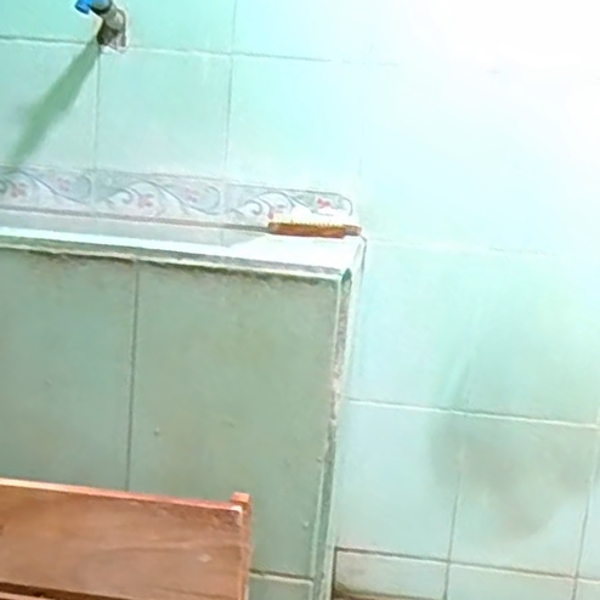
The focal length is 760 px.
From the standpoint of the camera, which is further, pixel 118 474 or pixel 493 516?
pixel 493 516

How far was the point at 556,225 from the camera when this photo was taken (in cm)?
115.5

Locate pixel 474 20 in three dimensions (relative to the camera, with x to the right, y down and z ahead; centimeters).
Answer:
(26.9, -43.0, 119.4)

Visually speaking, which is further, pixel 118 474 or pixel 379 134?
pixel 379 134

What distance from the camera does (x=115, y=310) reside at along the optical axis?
0.62 meters

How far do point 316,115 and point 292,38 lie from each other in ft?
0.40

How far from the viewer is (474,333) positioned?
1172 millimetres

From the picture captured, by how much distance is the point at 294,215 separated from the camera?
1.18 m

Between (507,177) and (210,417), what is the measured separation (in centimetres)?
73.1

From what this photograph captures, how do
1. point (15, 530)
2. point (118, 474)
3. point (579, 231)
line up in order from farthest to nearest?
1. point (579, 231)
2. point (118, 474)
3. point (15, 530)

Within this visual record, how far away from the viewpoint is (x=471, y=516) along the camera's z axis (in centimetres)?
122.4

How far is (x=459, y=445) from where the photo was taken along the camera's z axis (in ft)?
3.93

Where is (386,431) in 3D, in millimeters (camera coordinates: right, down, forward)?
(137, 208, 1191)

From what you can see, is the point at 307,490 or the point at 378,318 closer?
the point at 307,490

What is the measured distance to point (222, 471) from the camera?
61.5cm

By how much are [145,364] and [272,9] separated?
76.0 centimetres

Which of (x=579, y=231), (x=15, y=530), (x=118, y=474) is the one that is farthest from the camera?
(x=579, y=231)

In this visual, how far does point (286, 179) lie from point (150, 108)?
9.29 inches

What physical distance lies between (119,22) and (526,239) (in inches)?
27.75

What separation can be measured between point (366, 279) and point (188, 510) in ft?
2.17

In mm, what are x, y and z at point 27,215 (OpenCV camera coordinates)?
(-436, -134, 1245)

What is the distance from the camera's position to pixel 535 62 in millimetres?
1186

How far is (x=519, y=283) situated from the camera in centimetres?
116.1
